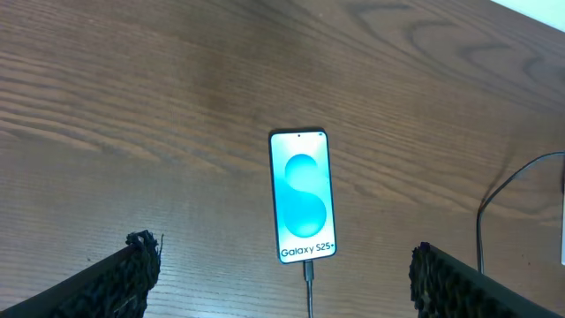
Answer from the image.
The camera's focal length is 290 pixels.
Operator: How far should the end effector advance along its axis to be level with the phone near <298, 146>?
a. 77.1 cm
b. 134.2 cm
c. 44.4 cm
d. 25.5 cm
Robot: d.
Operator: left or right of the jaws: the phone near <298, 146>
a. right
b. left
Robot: a.
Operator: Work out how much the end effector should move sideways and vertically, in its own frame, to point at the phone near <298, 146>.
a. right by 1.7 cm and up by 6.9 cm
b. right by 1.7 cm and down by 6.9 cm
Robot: b.
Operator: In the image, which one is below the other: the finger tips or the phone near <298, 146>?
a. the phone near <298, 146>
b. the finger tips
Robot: b.
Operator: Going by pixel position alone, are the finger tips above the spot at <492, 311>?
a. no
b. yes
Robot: b.
